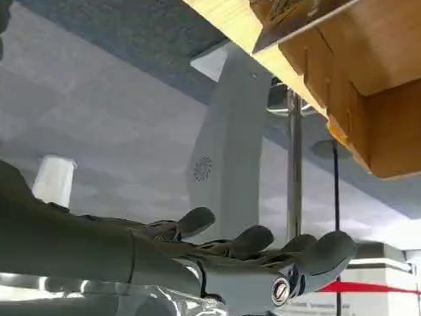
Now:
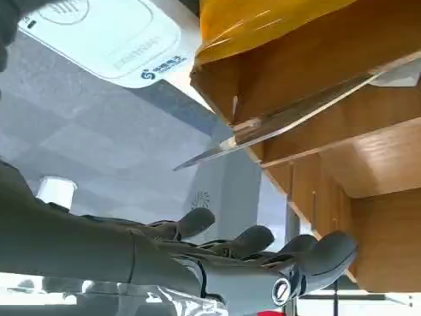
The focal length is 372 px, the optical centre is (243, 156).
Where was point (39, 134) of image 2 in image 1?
[36, 111]
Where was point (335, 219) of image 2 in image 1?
[349, 112]
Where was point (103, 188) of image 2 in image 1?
[103, 165]
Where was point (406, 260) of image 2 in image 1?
[420, 142]
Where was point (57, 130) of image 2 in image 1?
[54, 106]
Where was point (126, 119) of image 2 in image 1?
[123, 91]
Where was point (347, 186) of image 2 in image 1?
[359, 82]
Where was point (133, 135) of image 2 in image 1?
[131, 108]
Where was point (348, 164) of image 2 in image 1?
[360, 56]
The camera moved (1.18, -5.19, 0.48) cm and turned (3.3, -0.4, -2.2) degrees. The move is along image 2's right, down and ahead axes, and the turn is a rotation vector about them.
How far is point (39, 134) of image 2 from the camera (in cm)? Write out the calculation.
Same point in image 1: (36, 111)
Lens distortion: small
Without the rotation = (36, 111) rotated by (-3.3, 0.4, 2.2) degrees = (42, 125)
Disparity in y = 125 - 134 = -9 px, too small to triangulate
Depth ≈ 201.0 cm
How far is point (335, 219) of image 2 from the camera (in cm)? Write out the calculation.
Same point in image 1: (349, 112)
Lens distortion: small
Without the rotation = (349, 112) rotated by (-3.3, 0.4, 2.2) degrees = (352, 138)
Disparity in y = 138 - 219 = -81 px
Pixels from centre = 138 - 156 = -18 px
Depth = (focal length × move down - pixels from centre × move ahead) / disparity = (372 × (-5.19) - (-18) × 0.48) / (-81) = (-1930.68 - (-8.64)) / (-81) = -1922.04 / (-81) = 23.7 cm
